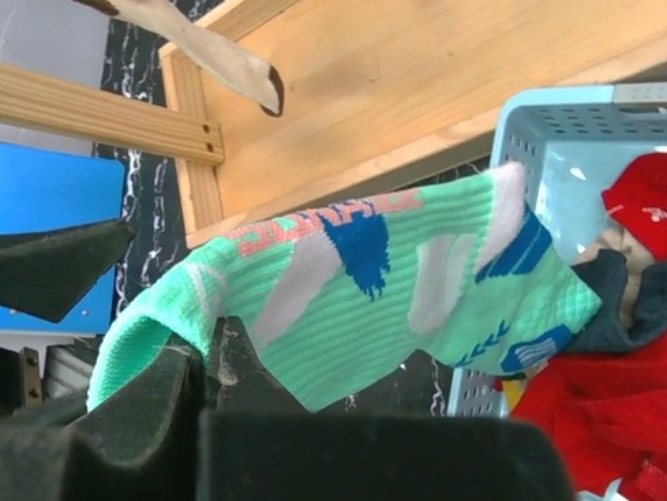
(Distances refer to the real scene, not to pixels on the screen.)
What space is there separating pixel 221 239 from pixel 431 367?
15.76 inches

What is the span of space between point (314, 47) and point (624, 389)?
40.6cm

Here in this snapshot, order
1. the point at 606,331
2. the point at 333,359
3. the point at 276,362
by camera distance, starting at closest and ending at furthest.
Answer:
the point at 276,362 → the point at 333,359 → the point at 606,331

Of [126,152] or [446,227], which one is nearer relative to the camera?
[446,227]

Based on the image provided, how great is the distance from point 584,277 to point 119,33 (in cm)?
66.0

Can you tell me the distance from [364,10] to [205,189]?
9.38 inches

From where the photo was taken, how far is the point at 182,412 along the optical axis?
81mm

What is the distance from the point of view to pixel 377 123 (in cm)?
55.1

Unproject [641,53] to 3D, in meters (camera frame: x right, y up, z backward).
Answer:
(0.190, 0.123, -0.404)

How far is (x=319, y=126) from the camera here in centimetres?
58.5

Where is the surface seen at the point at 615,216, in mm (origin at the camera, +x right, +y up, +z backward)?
(182, 22, -419)

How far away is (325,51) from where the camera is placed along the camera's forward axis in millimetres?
586

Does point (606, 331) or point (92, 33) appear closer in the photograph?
point (606, 331)

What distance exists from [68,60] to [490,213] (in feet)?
2.425

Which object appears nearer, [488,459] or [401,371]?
[488,459]

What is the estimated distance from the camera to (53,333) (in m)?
0.711

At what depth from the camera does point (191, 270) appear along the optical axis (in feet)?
0.421

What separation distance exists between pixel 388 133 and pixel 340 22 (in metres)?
0.126

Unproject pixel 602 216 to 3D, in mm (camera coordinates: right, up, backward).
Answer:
(189, 24, -455)

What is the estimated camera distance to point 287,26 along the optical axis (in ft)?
2.008

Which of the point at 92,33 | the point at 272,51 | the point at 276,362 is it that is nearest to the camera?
the point at 276,362

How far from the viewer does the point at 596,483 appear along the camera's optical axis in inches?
16.64

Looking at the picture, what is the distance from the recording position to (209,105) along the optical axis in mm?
666
